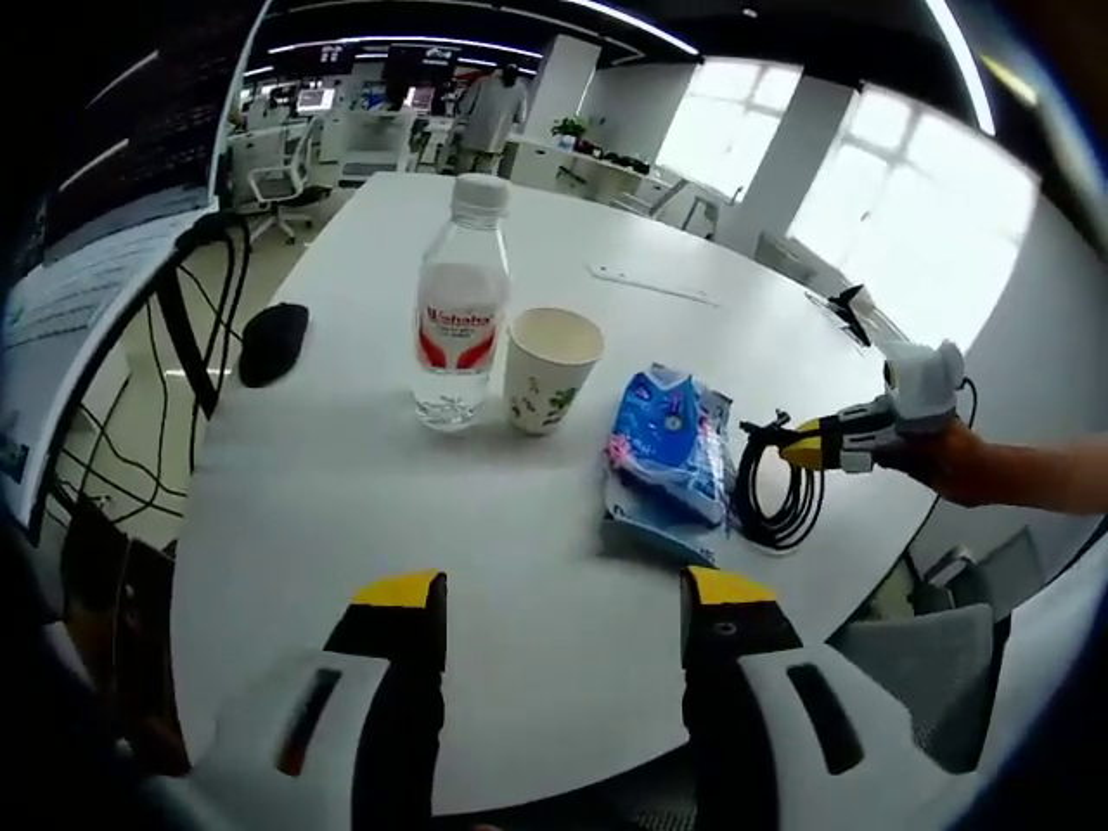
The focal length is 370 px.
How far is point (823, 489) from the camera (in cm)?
32.4
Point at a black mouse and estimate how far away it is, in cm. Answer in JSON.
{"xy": [274, 329], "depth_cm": 24.3}
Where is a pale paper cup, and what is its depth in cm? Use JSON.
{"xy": [556, 345], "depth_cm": 28.3}
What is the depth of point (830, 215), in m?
2.032
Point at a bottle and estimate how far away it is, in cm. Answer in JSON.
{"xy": [463, 276], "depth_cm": 18.0}
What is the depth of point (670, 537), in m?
0.223
